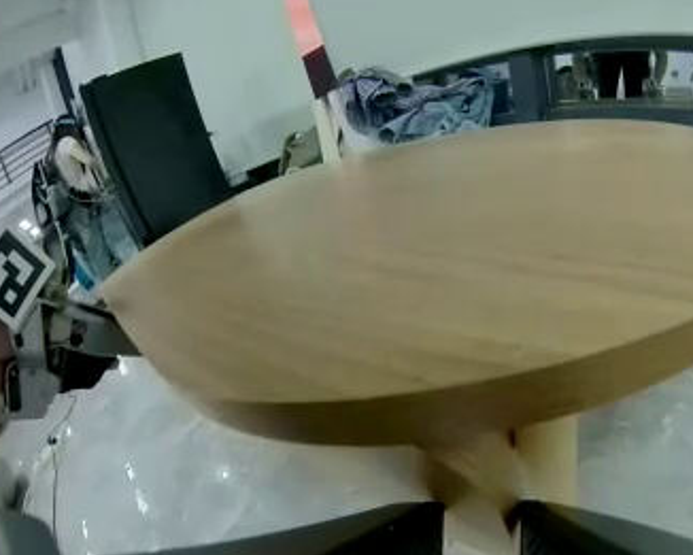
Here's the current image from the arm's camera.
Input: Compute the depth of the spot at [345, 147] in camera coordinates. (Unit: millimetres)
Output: 1095mm, roughly.
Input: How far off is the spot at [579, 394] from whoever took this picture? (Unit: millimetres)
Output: Looks like 45mm.
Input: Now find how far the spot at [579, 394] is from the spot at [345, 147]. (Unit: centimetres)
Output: approx 114.4cm
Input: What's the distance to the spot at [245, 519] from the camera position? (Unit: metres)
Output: Around 0.543m.
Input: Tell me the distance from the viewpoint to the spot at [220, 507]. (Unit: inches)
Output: 23.6in from the camera.
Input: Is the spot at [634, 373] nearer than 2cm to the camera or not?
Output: no
